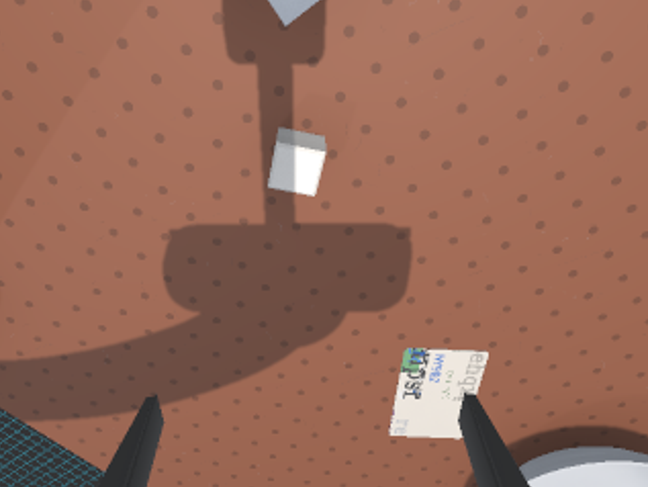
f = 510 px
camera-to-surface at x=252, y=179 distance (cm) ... 26.5
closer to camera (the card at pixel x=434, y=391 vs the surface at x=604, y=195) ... surface at x=604, y=195
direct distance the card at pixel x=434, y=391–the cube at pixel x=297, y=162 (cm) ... 19.9
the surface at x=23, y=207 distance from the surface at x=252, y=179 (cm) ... 12.9
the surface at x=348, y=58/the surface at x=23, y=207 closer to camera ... surface at x=348, y=58
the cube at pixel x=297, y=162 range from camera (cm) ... 23.5
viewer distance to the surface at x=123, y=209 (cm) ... 27.2
